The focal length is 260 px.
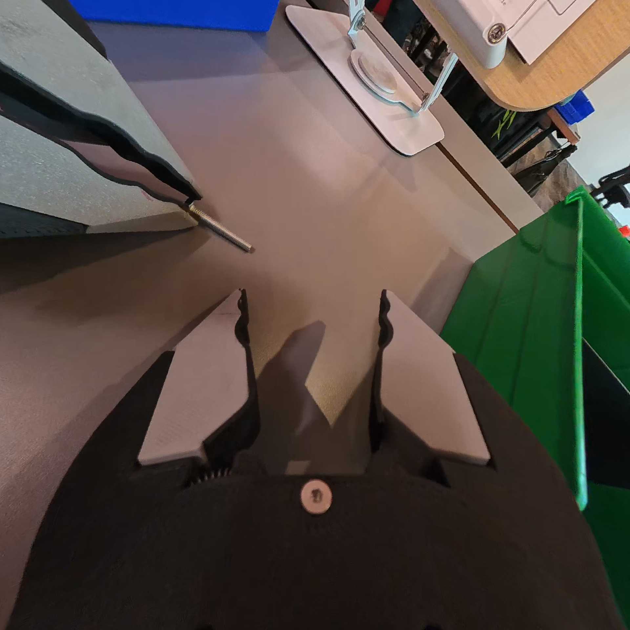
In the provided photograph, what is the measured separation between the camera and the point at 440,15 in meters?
0.217

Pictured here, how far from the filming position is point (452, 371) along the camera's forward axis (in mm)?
83

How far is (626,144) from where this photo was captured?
3827 millimetres

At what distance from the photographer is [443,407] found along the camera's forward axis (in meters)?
0.072

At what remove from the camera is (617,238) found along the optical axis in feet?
0.756

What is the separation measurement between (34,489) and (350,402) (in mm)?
142

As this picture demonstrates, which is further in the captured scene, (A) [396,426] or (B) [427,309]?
(B) [427,309]

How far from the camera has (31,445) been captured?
0.098 m

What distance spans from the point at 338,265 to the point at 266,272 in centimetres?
6.0

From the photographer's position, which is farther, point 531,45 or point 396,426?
point 531,45

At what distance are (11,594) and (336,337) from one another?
16.4 centimetres

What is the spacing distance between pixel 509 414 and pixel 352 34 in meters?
0.496

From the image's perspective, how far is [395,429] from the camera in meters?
0.067

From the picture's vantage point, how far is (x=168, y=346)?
0.428 feet

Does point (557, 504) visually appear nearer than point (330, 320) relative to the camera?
Yes

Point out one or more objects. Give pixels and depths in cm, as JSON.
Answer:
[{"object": "wooden shelf", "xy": [562, 64], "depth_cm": 21.1}, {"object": "green bin", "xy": [532, 341], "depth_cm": 13.0}, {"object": "metal bracket", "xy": [371, 75], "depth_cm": 33.1}]

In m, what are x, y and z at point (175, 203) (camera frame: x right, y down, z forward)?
(-0.069, -0.055, 0.131)

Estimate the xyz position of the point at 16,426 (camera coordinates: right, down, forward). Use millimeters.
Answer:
(-110, 41, 98)
